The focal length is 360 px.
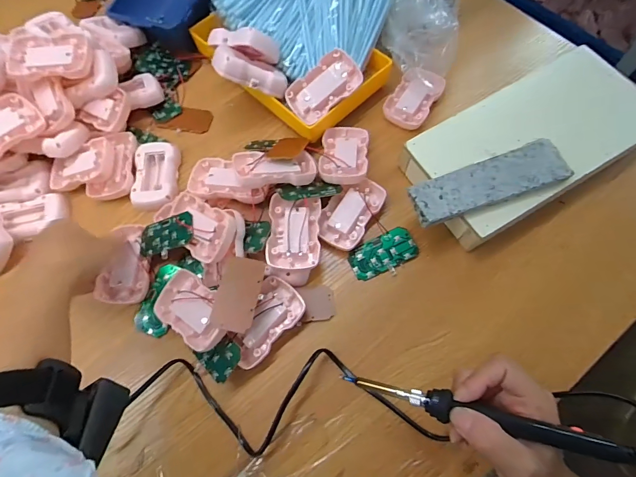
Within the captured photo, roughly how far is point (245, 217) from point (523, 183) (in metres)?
0.294

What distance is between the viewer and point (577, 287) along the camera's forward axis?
0.378 meters

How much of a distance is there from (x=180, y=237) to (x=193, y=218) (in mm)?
24

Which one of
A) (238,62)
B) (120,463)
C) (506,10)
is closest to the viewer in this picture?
(120,463)

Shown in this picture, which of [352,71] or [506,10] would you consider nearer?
[352,71]

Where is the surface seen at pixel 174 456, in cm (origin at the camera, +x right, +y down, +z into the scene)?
(-13.4, 20.4, 33.9)

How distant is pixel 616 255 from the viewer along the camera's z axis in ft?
1.246

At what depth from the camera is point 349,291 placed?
0.392 metres

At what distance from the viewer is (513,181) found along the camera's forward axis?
1.197 feet

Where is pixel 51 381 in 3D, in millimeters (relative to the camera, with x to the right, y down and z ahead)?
(-166, 89, 225)

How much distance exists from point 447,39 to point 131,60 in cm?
42.8

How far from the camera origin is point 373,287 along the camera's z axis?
0.393m

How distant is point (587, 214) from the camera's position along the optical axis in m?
0.411

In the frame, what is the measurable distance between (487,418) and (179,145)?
0.445m

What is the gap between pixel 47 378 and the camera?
8.84 inches

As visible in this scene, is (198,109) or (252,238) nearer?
(252,238)

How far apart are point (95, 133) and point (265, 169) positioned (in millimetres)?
234

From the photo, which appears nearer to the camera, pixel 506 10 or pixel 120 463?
pixel 120 463

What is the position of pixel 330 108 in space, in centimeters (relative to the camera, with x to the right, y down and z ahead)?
(1.5, -15.8, 43.9)

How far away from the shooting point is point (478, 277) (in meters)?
0.399

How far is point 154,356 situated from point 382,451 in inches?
10.04

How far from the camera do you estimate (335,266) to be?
1.328ft

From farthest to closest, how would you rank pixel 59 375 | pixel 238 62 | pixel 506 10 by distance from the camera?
1. pixel 506 10
2. pixel 238 62
3. pixel 59 375
